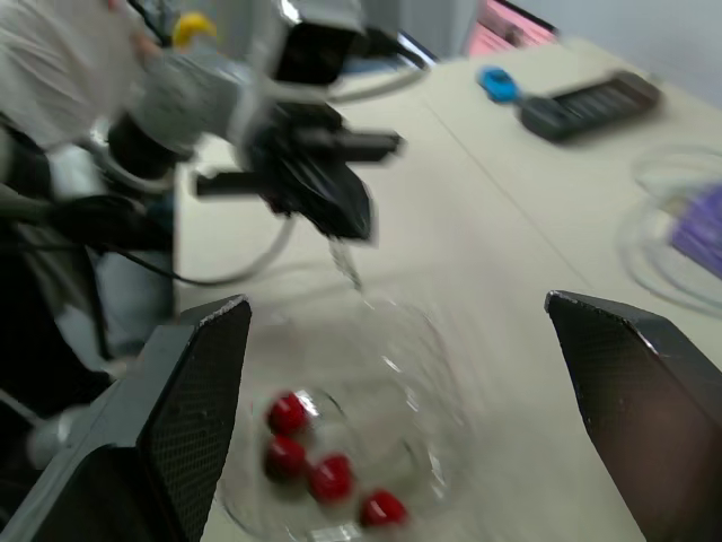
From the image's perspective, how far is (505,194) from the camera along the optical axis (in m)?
0.529

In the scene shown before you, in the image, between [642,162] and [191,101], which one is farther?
[642,162]

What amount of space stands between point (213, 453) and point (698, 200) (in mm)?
505

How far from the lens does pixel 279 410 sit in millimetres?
334

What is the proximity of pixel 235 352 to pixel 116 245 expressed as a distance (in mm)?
348

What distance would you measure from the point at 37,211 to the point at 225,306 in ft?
1.108

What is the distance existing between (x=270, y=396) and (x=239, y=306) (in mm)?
294

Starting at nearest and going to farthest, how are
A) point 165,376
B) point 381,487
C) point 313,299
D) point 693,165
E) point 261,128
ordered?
point 165,376 → point 261,128 → point 381,487 → point 313,299 → point 693,165

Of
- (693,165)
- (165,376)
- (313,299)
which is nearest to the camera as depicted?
(165,376)

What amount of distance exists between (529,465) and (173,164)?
348mm

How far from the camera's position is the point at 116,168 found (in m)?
0.340

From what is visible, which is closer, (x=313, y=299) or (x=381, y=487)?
(x=381, y=487)

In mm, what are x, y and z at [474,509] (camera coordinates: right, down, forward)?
(74, 158, 291)

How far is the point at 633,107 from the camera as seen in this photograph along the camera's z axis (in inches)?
23.64

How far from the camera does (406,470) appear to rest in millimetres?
318

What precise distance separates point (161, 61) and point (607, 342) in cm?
31.1

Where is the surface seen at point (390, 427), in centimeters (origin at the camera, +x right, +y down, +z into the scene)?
(2.1, 12.0, 34.1)

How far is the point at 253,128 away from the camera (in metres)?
0.245

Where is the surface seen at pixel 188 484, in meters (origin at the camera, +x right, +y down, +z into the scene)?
(-0.026, 0.032, 0.066)

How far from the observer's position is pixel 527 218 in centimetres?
49.8

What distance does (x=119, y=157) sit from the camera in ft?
1.100

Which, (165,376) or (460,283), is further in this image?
(460,283)

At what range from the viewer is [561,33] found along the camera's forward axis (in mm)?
1044
